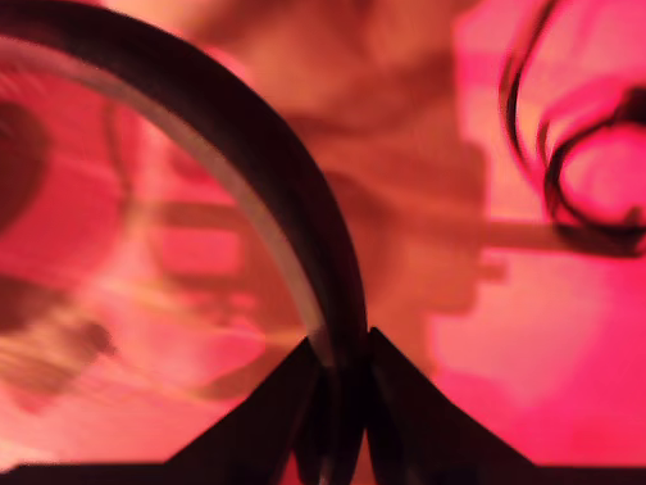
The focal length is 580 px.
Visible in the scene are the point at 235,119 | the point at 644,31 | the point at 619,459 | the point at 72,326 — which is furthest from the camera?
the point at 72,326

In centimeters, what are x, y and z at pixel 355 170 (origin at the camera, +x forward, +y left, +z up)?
(21.8, -1.2, 2.7)

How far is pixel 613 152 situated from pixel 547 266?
46 mm

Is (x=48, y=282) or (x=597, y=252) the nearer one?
(x=597, y=252)

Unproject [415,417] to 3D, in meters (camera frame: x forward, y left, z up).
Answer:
(0.091, -0.014, -0.027)

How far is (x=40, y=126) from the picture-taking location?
0.24 meters

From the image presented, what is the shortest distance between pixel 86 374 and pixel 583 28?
0.25 metres

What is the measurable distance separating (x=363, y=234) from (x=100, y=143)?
11.3 centimetres

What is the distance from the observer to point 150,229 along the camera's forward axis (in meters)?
0.24

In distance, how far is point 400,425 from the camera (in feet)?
0.29

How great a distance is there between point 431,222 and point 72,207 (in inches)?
5.91

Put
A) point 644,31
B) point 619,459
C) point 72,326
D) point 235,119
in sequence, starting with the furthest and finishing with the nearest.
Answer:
point 72,326, point 619,459, point 644,31, point 235,119

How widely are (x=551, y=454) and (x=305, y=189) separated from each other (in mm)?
178

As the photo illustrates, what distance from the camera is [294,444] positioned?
88 millimetres

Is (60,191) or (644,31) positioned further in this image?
(60,191)

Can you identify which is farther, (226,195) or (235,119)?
(226,195)

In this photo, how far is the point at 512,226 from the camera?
8.31 inches

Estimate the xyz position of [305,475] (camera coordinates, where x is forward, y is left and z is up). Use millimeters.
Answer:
(100, 3, -39)

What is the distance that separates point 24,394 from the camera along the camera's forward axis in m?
0.28

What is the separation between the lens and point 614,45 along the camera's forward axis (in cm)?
18.9

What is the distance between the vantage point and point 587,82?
0.634 feet

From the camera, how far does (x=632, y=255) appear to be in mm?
204

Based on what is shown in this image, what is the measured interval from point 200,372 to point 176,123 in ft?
0.57
